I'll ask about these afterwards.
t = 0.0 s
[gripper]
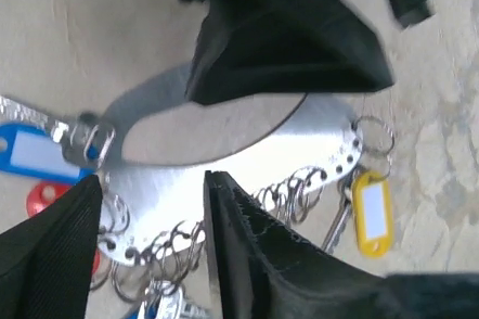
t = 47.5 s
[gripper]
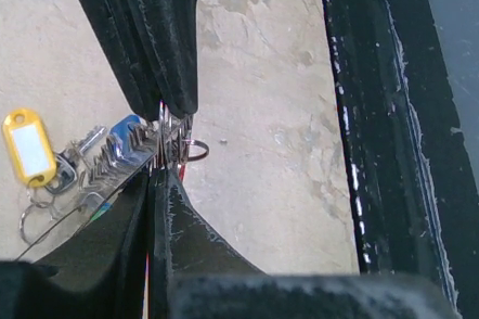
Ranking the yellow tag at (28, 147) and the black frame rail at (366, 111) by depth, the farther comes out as the black frame rail.
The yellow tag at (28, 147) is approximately 24 mm in width.
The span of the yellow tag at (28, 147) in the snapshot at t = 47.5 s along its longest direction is 51 mm.
